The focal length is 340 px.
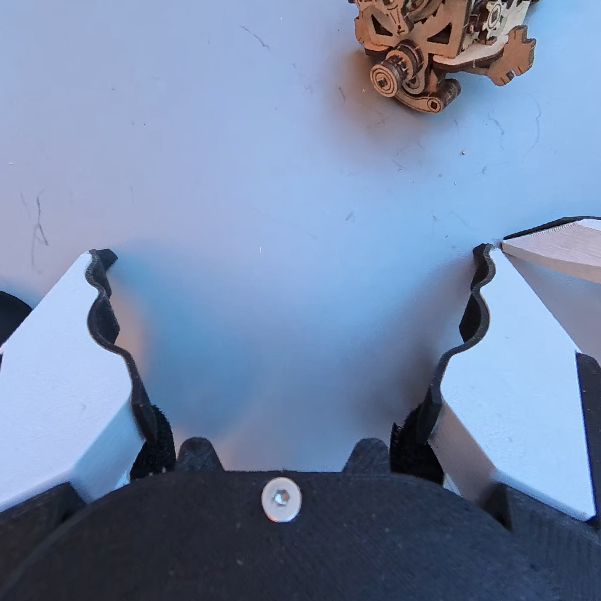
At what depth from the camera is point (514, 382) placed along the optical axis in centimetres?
7.5

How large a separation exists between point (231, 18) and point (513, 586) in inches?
8.14

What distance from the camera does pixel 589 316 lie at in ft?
0.455

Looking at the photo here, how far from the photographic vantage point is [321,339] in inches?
5.40

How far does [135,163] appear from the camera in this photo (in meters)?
0.141

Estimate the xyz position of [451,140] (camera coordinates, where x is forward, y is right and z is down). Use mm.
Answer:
(144, 66, -72)

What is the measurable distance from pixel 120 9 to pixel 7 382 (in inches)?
6.97

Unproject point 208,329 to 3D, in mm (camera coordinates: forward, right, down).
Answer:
(137, -37, 10)

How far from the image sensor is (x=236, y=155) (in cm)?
14.2

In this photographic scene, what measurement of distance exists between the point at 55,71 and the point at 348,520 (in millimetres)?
206

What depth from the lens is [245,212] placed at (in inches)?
5.54

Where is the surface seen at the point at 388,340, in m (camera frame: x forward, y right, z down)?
(0.138, 0.034, 0.014)

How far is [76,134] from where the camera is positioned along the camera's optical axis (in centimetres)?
14.2

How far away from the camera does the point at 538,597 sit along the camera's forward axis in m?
0.047

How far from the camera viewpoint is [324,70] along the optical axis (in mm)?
146
